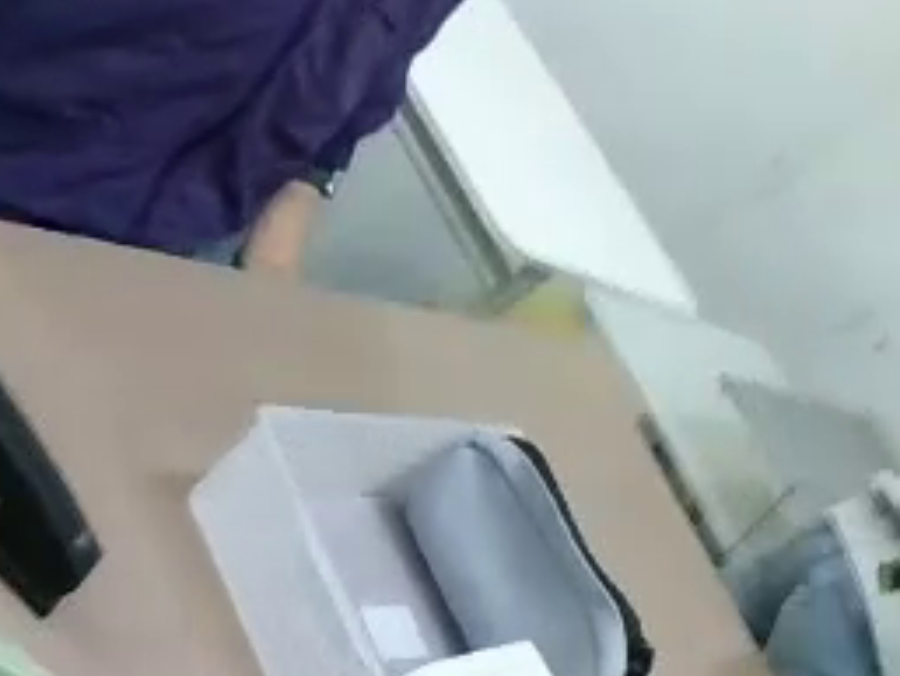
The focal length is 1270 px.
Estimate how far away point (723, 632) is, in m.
1.146
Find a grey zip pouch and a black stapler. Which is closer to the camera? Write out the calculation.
Grey zip pouch: at (513, 565), depth ~ 79.0 cm
Black stapler: at (29, 530), depth ~ 54.3 cm
Depths: 54.3 < 79.0
Closer to the camera: black stapler
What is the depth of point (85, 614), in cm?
58.7
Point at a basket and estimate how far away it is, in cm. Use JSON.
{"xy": [327, 576], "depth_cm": 62.5}
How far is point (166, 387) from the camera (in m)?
0.730
